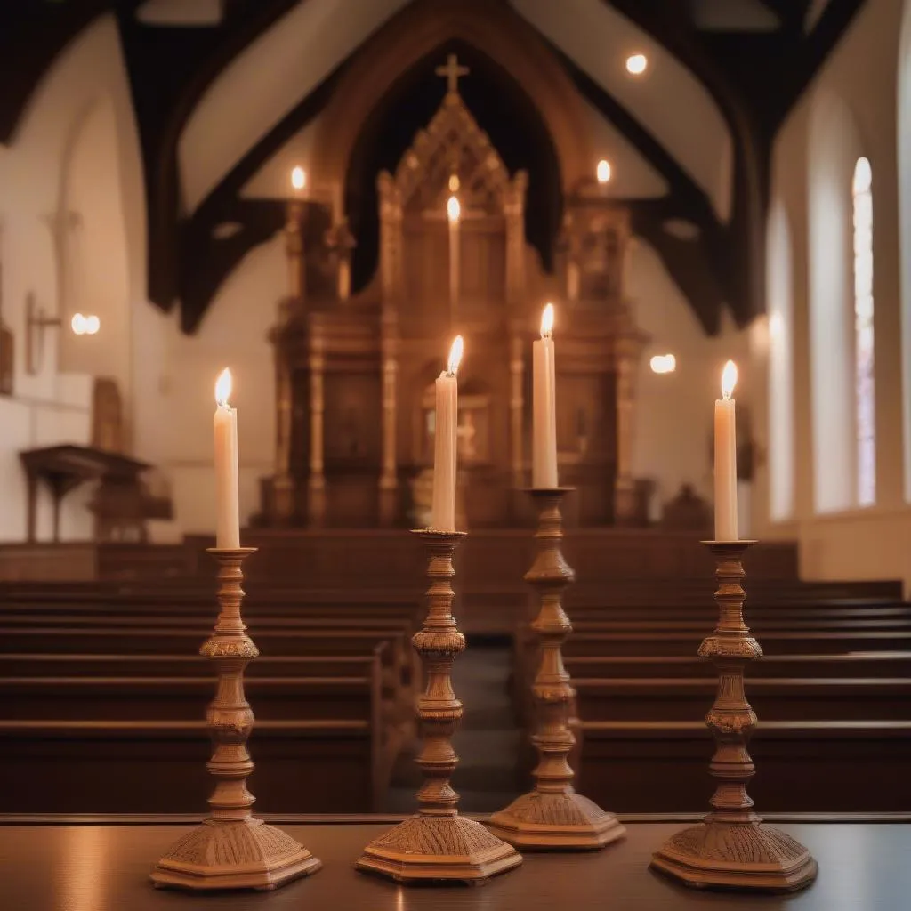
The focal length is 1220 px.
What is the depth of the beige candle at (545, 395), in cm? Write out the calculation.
Edges: (546, 304), (546, 489)
Real span: about 26.7 cm
Apparent span = 489 - 304 = 185 px
Depth = focal length * real span / apparent span = 1220 * 26.7 / 185 = 176.1 cm
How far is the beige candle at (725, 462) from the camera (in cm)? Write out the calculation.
Edges: (726, 362), (725, 541)
Real span: about 24.6 cm
Apparent span = sqrt((726 - 725)^2 + (541 - 362)^2) = 179 px
Depth = focal length * real span / apparent span = 1220 * 24.6 / 179 = 167.7 cm
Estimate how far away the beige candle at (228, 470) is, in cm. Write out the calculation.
Edges: (223, 369), (229, 550)
Real span: about 24.3 cm
Apparent span = sqrt((229 - 223)^2 + (550 - 369)^2) = 181 px
Depth = focal length * real span / apparent span = 1220 * 24.3 / 181 = 163.8 cm
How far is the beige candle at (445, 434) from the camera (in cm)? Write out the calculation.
Edges: (453, 340), (444, 532)
Real span: about 25.5 cm
Apparent span = sqrt((453 - 444)^2 + (532 - 340)^2) = 192 px
Depth = focal length * real span / apparent span = 1220 * 25.5 / 192 = 162.0 cm
